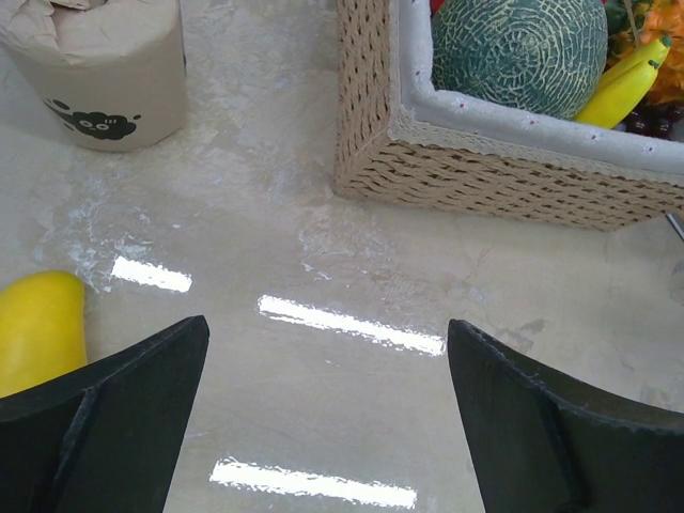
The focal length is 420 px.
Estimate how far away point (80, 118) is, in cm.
28.6
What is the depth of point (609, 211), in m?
0.42
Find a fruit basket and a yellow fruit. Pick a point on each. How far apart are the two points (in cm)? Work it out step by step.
Fruit basket: at (419, 144), depth ≈ 28.9 cm
Yellow fruit: at (613, 100), depth ≈ 27.2 cm
Difference in the image plane ≈ 12.9 cm
Depth difference = 28.9 − 27.2 = 1.7 cm
Distance = √(difference in the image plane² + depth difference²) = √(12.9² + 1.7²) = 13.0 cm
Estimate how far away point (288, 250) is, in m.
0.37
